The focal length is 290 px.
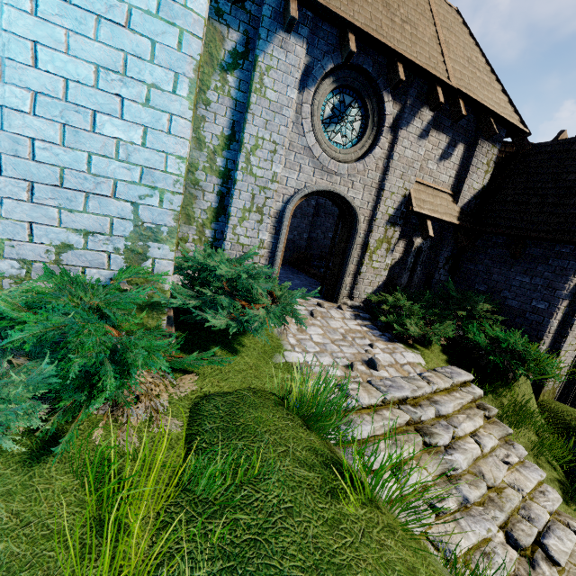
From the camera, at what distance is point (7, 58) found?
241 centimetres

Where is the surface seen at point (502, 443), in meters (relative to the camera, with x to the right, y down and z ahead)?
(4.01, 2.90, 5.38)

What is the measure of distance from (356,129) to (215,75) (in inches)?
137

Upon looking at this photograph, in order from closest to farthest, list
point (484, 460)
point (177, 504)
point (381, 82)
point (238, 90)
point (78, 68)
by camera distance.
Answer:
point (177, 504) < point (78, 68) < point (484, 460) < point (238, 90) < point (381, 82)

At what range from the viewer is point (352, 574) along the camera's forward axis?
175 centimetres

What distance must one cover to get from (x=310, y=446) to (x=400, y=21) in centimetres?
908

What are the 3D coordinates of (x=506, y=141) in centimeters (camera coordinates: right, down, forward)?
(740, -496, 977)

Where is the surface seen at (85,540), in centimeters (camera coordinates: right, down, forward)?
(-121, 151, 172)

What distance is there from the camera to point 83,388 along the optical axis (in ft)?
8.10

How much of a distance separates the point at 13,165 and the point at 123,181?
2.87ft

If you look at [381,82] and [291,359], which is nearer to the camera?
[291,359]

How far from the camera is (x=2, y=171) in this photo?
2.59 metres

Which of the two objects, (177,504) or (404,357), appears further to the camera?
(404,357)

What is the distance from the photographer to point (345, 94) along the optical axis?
6.77 m

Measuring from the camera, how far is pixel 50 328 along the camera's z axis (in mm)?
2180

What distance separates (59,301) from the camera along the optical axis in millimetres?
2246

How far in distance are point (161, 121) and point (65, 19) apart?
0.99 m

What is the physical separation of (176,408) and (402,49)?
8294 millimetres

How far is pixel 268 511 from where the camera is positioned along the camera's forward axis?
2.03m

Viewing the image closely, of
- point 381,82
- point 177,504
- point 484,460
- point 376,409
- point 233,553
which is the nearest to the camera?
point 233,553

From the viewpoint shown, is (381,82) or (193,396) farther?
(381,82)

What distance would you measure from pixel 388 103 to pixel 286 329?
20.5ft

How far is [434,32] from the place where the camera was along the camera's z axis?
747cm
